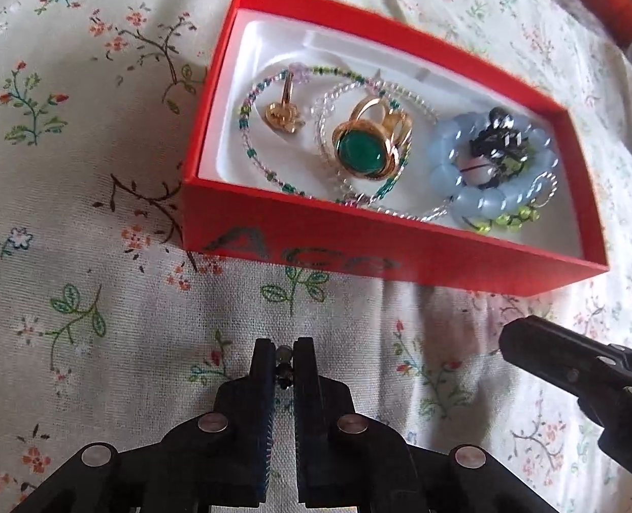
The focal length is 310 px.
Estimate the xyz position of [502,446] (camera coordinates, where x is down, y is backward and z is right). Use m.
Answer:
(0.093, -0.148, 0.093)

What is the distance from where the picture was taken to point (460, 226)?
13.4cm

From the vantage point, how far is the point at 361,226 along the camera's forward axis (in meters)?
0.102

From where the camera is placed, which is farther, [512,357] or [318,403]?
[512,357]

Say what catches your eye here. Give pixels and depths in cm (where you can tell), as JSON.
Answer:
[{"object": "tiny earring", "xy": [284, 361]}, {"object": "red box", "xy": [390, 261], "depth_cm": 13.3}, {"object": "beaded necklace", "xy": [258, 159]}, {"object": "blue bead bracelet", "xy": [473, 197]}, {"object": "small gold ring", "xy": [283, 113]}, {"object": "green stone", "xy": [362, 149], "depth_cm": 11.3}]

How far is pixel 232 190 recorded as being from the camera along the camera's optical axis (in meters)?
0.086

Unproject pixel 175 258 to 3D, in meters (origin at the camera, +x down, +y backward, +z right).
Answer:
(0.001, -0.129, -0.051)

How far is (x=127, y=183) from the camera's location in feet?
0.409

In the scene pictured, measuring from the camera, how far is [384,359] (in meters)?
0.150

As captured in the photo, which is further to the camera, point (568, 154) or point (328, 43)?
point (568, 154)

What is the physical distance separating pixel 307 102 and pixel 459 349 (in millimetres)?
127

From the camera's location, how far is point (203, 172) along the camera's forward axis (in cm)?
9.6

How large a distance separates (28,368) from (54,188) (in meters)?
0.066

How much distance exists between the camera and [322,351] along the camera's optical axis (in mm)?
140

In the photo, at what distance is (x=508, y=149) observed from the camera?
0.450ft

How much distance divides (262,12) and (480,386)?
0.621 ft

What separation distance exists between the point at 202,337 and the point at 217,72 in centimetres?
8.8

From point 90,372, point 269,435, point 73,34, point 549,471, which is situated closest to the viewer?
point 269,435
